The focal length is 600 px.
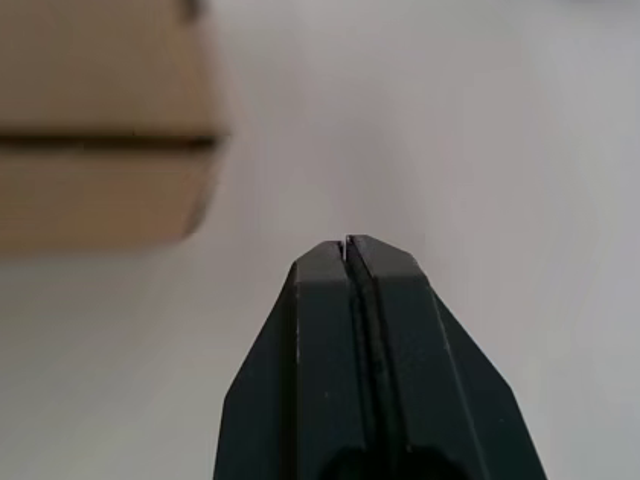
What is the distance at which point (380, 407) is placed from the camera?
0.205ft

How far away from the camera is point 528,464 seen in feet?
0.195

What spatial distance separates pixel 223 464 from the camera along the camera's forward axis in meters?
0.059

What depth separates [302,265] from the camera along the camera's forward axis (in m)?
0.082

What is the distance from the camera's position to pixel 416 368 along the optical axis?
0.064 meters

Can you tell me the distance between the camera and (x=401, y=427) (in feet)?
0.193

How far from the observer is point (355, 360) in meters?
0.066

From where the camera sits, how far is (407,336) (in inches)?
2.64

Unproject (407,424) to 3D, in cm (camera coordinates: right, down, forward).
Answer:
(0.8, 1.8, 5.9)

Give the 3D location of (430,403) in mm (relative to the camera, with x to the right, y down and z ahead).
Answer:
(11, 16, 61)

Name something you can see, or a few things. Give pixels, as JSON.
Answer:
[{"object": "box", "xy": [25, 12]}]
